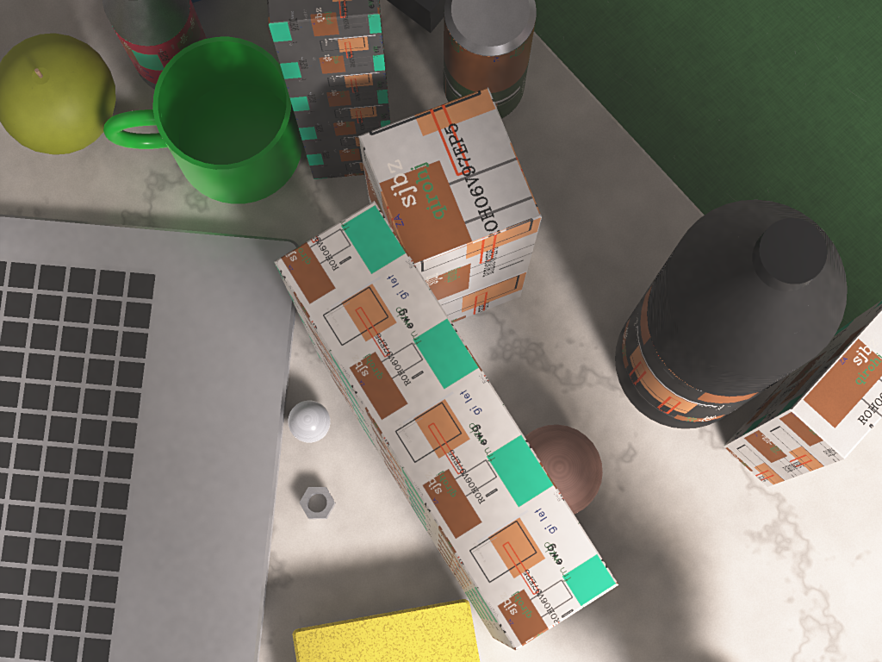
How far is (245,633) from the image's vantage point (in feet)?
3.137

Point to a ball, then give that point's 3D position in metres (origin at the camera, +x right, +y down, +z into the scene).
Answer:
[308,421], at (-0.081, 0.055, 0.964)

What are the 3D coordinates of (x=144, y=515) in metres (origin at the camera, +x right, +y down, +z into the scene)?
(-0.183, 0.114, 0.969)

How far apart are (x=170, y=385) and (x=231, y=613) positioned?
0.479 ft

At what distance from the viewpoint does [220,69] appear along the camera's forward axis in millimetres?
996

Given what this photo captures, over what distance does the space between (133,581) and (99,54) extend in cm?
33.0

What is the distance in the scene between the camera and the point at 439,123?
0.807 meters

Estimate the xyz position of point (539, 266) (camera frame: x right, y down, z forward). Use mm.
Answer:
(63, -41, 1008)

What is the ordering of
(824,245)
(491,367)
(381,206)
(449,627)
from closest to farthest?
1. (824,245)
2. (381,206)
3. (449,627)
4. (491,367)

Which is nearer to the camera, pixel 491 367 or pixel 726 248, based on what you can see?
pixel 726 248

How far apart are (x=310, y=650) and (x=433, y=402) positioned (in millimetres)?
287

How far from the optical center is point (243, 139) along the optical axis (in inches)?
40.10

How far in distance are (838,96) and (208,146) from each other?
0.880 metres

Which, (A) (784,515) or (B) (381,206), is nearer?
(B) (381,206)

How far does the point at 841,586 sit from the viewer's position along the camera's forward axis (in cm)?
97.4

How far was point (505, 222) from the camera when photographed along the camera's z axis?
79.8 centimetres

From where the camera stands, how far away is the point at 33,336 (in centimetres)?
98.7

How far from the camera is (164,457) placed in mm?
975
